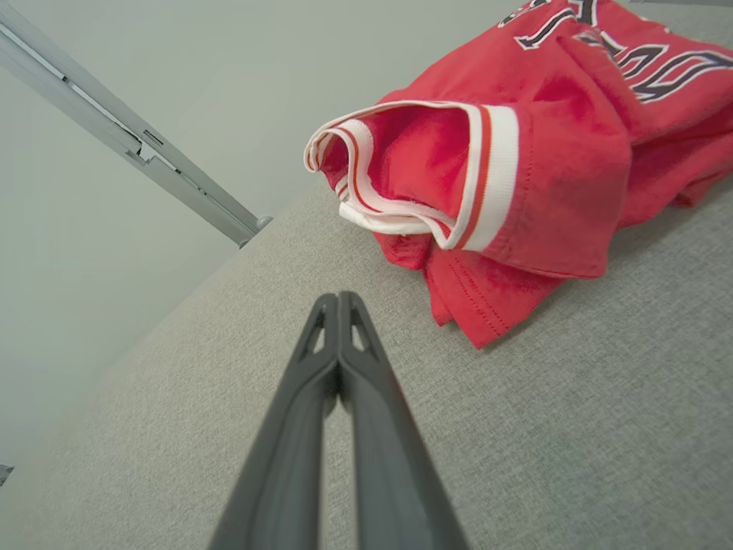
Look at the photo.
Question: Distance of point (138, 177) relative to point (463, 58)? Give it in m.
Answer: Looks like 0.619 m.

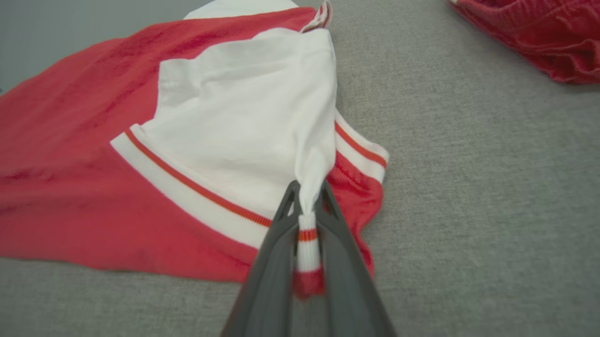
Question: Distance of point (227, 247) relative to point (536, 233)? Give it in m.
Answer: Looks like 0.124 m.

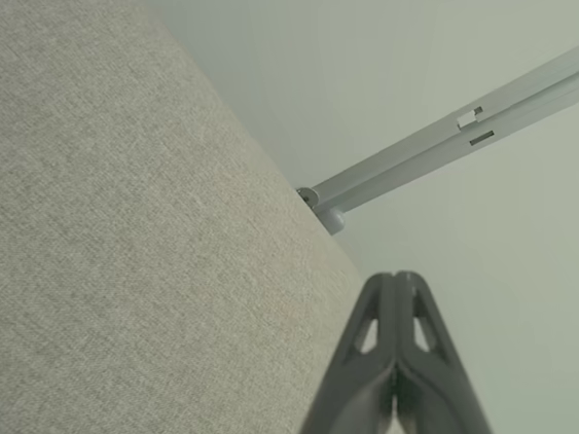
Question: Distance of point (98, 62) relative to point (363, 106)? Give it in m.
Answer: Looks like 0.435 m.

